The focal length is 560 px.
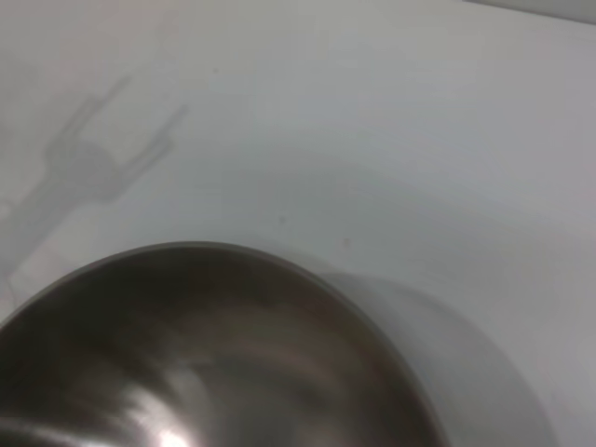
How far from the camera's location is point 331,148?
0.35m

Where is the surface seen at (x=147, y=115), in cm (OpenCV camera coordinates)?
(-11.4, -8.0, 41.4)

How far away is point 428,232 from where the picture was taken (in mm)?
310

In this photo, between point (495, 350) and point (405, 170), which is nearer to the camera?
point (495, 350)

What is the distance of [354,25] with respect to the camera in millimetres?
402

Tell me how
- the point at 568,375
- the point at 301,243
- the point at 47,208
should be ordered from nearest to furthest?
the point at 568,375, the point at 301,243, the point at 47,208

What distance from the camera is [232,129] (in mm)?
385

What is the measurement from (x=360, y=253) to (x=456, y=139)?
0.09m

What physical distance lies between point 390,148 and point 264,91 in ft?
0.35

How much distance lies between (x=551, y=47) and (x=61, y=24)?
1.312 feet

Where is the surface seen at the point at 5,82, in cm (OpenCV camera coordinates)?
(-25.3, -12.1, 48.2)

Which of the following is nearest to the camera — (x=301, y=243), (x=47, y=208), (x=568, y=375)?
(x=568, y=375)

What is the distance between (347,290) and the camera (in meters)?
0.31

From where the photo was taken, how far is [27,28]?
0.51m

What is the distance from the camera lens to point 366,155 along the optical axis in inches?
13.59

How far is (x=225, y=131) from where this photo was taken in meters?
0.39

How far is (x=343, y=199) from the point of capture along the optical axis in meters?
0.34

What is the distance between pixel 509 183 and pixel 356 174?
0.285 feet

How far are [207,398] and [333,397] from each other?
2.73 inches

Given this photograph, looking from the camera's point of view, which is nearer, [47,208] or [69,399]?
[69,399]

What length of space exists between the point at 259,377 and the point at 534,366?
13.6 centimetres

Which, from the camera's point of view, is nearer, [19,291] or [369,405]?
[369,405]

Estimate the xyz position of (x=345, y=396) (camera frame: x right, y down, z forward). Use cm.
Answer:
(2.1, 8.6, 28.4)
